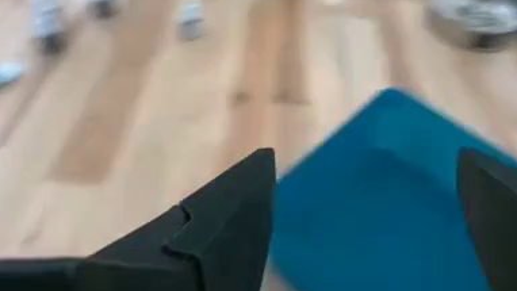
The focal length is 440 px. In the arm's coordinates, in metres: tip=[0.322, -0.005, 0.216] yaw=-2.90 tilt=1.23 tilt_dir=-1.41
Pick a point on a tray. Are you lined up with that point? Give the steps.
Tray: pixel (398, 202)
Spot straight below the gripper: below the image
Gap right in the image: about 0.104 m
Gap up in the image: about 0.161 m
Image right, in the arm's axes = (cos(yaw), sin(yaw)) = (cos(-2.90), sin(-2.90)) = (-0.971, -0.239)
Image up, in the arm's axes = (-sin(yaw), cos(yaw)) = (0.239, -0.971)
Move = gap right * image right + gap up * image up = 0.104 * (-0.971, -0.239) + 0.161 * (0.239, -0.971) = (-0.063, -0.181) m
New position = tip + move = (0.322, -0.005) + (-0.063, -0.181) = (0.259, -0.186) m
Distance to move = sqrt((-0.063)^2 + (-0.181)^2) = 0.192 m
Lined up (within 0.02 m)? 0.192 >= 0.02, so no
